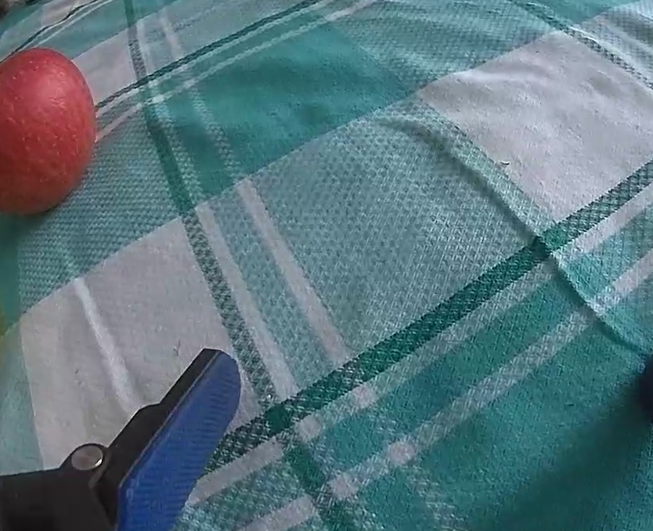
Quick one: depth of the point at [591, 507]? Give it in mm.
approximately 86 mm
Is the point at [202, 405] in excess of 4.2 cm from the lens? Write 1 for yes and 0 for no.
1
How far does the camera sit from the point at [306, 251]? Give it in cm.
approximately 14.1 cm
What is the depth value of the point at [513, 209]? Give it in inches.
approximately 5.2 in
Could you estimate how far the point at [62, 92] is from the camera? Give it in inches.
approximately 6.1 in
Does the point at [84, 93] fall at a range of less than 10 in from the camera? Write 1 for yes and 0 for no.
1
